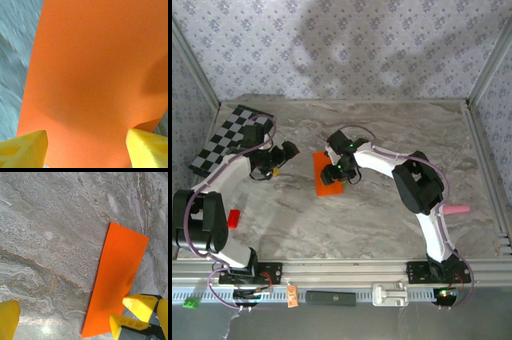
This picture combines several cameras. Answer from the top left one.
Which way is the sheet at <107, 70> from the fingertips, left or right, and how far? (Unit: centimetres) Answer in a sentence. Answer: The lateral offset of the sheet at <107, 70> from the gripper fingertips is 1.2 centimetres to the right.
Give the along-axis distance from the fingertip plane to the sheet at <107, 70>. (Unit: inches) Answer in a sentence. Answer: The forward distance from the fingertips along the approach axis to the sheet at <107, 70> is 0.5 inches.
